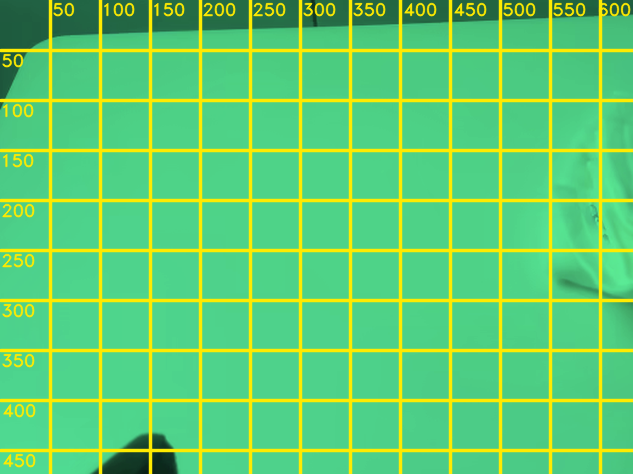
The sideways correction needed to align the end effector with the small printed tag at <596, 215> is 0.13 metres to the right.
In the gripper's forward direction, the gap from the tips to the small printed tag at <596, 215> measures 0.35 metres.
